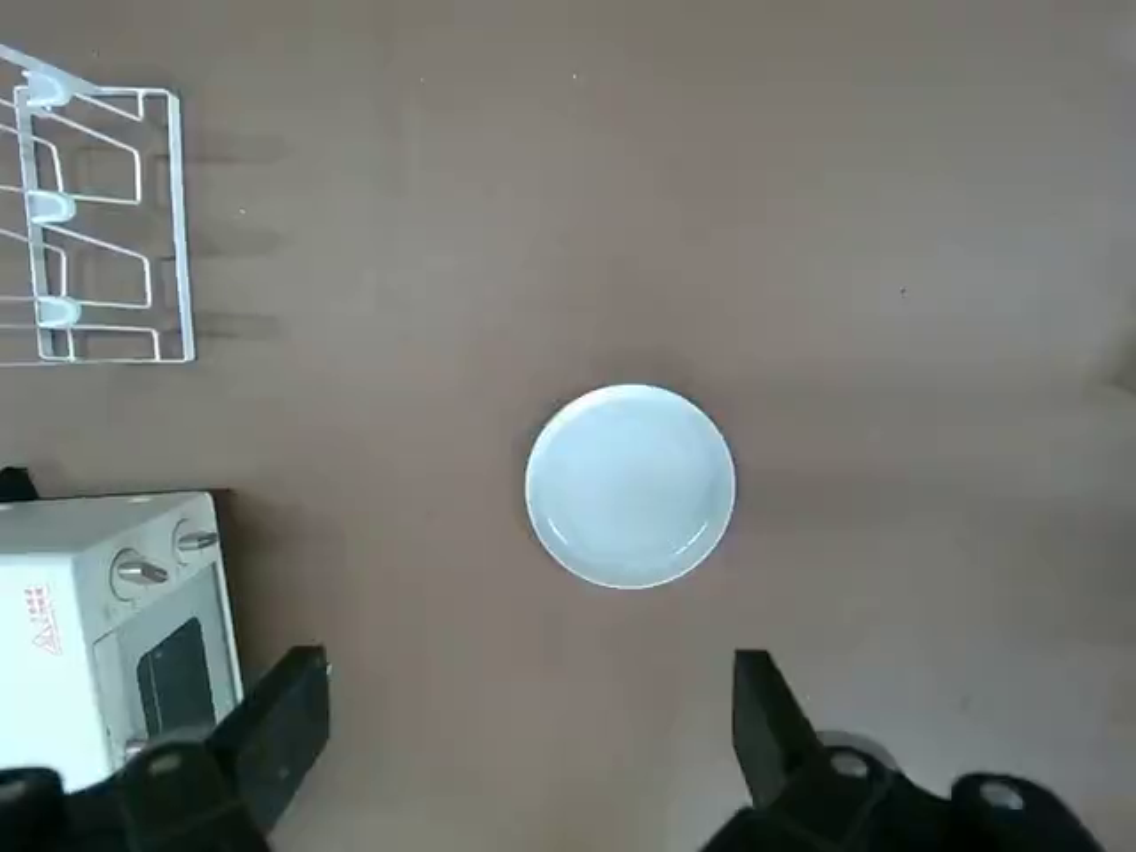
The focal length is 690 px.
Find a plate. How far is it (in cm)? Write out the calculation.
Position in the image: (629, 478)
Opposite edges: (526, 487), (733, 487)
Size in pixels = 733 - 526 = 207 px
True size: about 18.3 cm
Depth = focal length * true size / size in pixels = 690 * 18.3 / 207 = 61.0 cm
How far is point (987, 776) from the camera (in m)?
0.094
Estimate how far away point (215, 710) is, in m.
0.597
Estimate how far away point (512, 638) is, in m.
0.652
